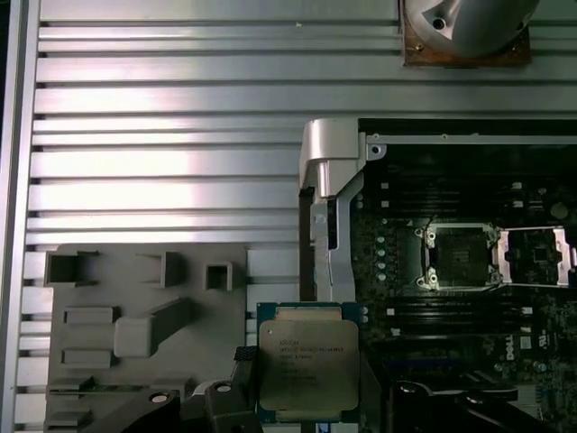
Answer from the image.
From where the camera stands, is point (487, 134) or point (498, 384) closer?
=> The closer one is point (487, 134).
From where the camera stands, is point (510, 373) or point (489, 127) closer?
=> The closer one is point (489, 127).
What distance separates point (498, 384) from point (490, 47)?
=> Somewhere around 0.370 metres.
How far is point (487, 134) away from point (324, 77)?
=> Around 0.238 metres.
